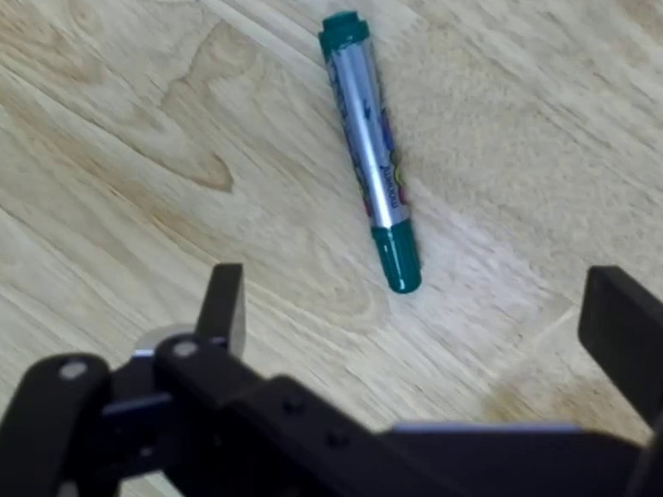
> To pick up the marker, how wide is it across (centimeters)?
1.7 centimeters
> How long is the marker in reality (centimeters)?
Estimated 11.8 centimeters.
